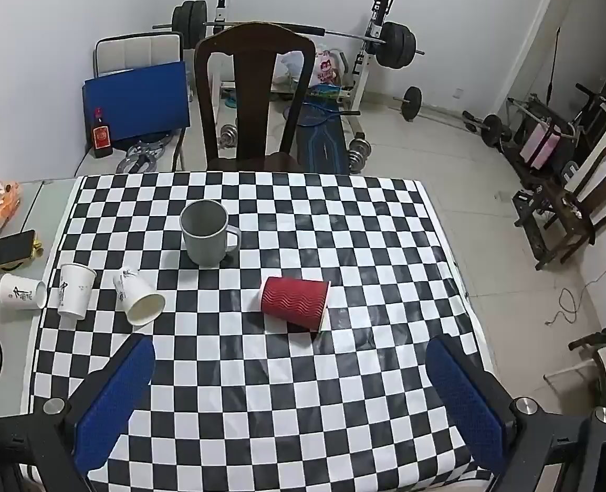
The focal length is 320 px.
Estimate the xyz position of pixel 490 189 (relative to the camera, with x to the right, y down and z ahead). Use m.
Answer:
(1.422, -0.423, 2.137)

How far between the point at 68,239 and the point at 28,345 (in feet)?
0.811

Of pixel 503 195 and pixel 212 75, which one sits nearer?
pixel 212 75

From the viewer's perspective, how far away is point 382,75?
7.449 ft

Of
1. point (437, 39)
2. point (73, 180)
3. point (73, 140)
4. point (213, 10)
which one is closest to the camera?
point (73, 180)

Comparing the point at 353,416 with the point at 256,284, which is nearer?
the point at 353,416

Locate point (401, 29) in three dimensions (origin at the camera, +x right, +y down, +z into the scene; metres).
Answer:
(0.632, -1.349, 1.622)

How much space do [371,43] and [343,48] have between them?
13.06 inches

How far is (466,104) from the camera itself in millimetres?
2527

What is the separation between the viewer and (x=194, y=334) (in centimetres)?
51.3

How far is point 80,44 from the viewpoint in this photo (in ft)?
2.771

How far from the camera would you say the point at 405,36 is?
162.8cm

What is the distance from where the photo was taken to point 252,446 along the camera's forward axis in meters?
0.423

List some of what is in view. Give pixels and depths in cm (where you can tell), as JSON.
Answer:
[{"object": "grey mug", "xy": [206, 232]}, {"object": "red ribbed paper cup", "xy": [294, 302], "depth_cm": 50.6}]

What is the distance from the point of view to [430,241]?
72.0 centimetres

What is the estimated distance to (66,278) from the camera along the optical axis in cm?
45.3

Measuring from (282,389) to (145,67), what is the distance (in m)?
1.238

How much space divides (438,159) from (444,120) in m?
0.700
